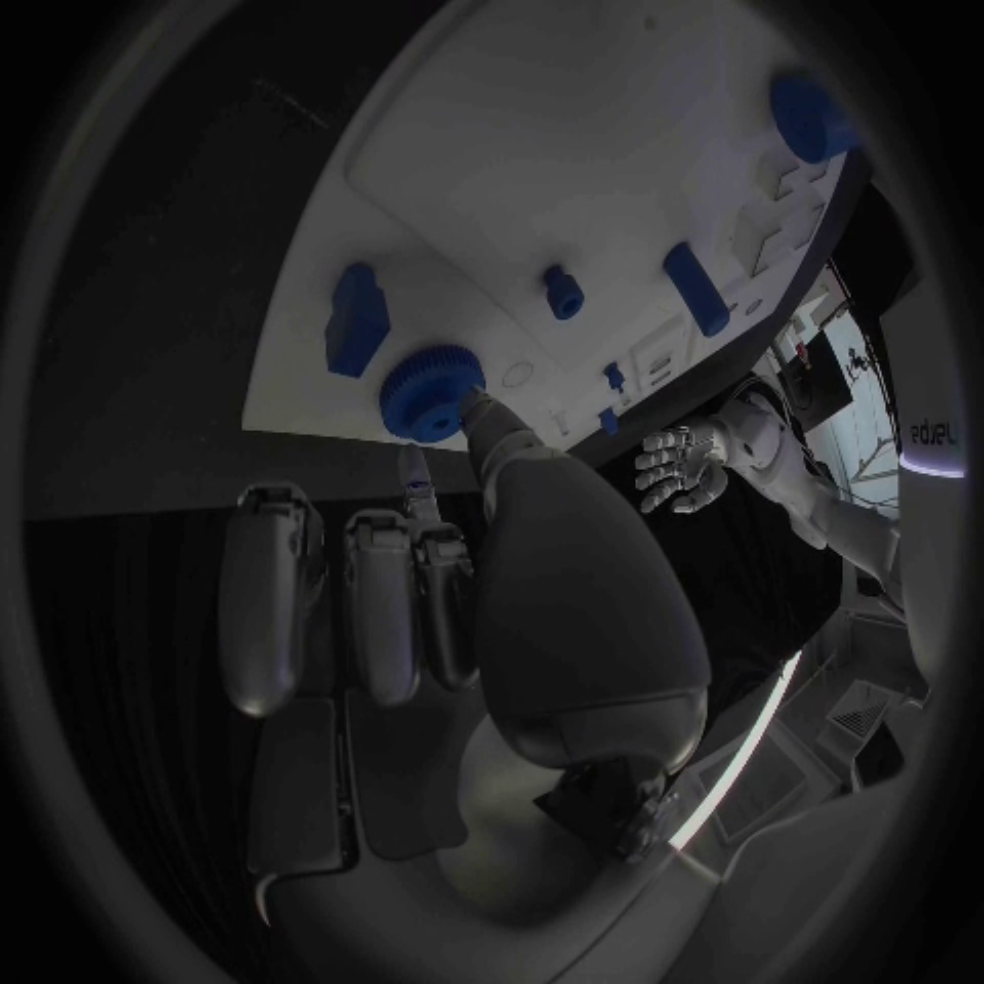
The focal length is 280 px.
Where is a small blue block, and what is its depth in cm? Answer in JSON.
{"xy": [355, 320], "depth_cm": 6.9}
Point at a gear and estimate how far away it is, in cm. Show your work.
Position in the image: (431, 392)
Endpoints: (401, 437), (458, 344)
Apparent span = sqrt((458 - 401)^2 + (437 - 344)^2) = 109 px
True span: about 5.3 cm
Distance = focal length * true span / apparent span = 280 * 5.3 / 109 = 13.6 cm
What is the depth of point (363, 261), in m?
0.08
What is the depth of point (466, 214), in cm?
6.6
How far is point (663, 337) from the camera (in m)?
0.19
